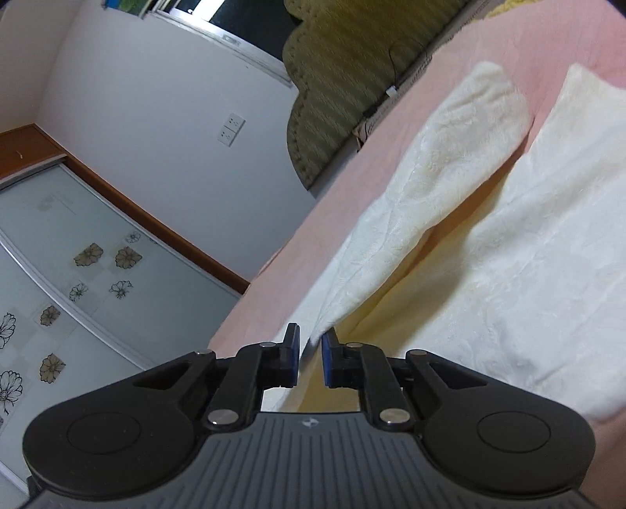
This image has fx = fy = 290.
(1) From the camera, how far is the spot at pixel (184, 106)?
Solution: 134.0 centimeters
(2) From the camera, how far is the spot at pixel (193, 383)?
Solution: 6.8 centimeters
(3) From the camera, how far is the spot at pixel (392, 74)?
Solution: 114.0 centimeters
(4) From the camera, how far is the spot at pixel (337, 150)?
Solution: 137.3 centimeters
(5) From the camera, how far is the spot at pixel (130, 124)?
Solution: 138.0 centimeters
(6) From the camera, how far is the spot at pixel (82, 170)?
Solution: 147.5 centimeters
